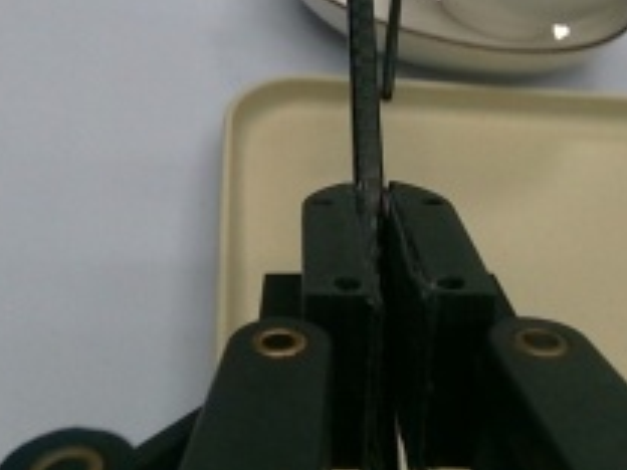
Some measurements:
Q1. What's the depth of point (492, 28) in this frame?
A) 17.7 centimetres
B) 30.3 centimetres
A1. B

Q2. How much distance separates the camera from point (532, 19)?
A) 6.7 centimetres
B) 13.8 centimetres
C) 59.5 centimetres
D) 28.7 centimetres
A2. D

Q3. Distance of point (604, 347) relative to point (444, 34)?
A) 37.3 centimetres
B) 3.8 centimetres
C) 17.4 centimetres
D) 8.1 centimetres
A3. C

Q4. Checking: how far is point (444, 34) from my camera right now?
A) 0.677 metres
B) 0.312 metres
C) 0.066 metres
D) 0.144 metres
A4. B

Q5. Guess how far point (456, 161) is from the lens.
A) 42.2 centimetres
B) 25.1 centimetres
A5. B

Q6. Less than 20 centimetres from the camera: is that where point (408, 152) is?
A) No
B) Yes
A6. A

